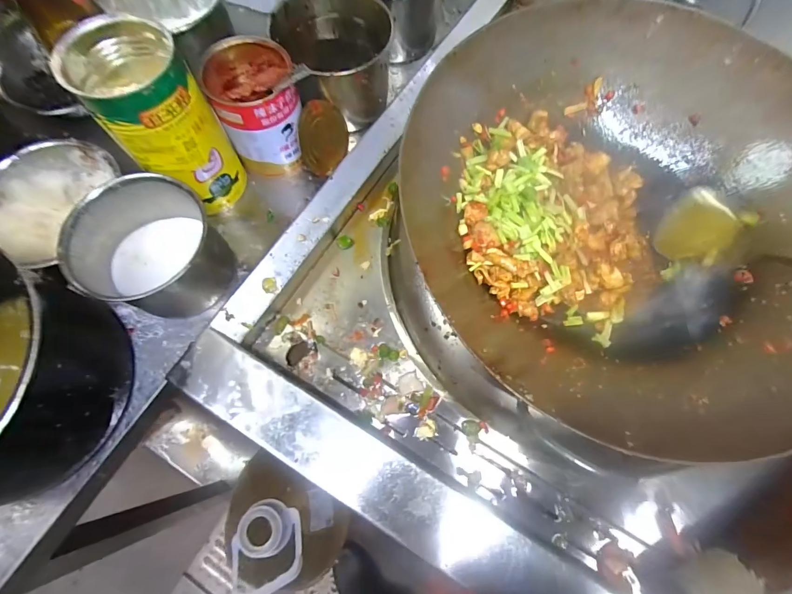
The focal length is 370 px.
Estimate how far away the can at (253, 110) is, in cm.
45.4
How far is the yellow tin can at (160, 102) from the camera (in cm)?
40.5
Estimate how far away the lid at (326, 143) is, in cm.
47.3
